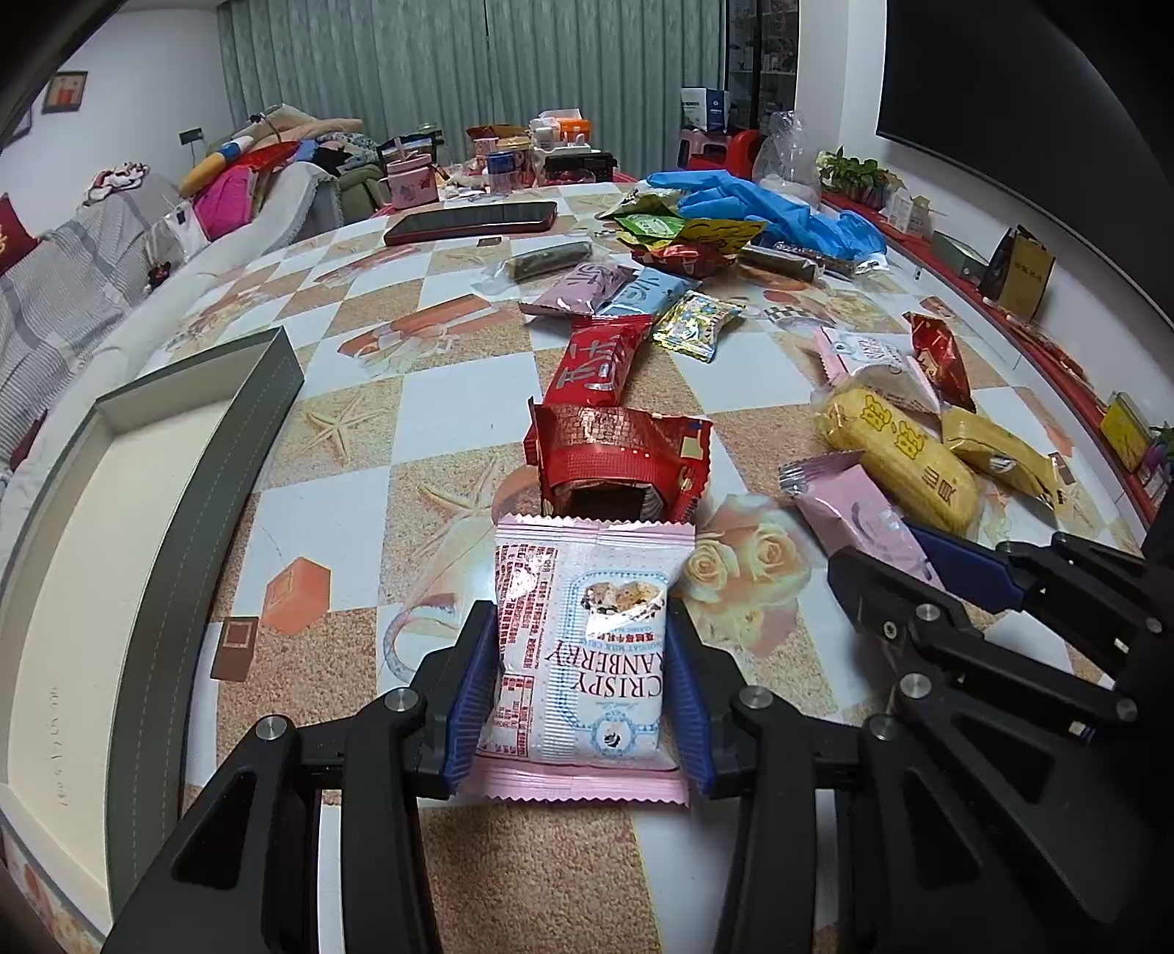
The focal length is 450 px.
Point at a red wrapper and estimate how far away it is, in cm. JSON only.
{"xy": [605, 461], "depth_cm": 12.9}
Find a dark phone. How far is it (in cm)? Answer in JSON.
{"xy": [507, 216], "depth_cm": 34.9}
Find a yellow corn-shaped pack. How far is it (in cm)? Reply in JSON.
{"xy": [910, 465], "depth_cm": 13.9}
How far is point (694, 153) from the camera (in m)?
2.080
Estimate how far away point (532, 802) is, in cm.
9.5
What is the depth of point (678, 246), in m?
0.244
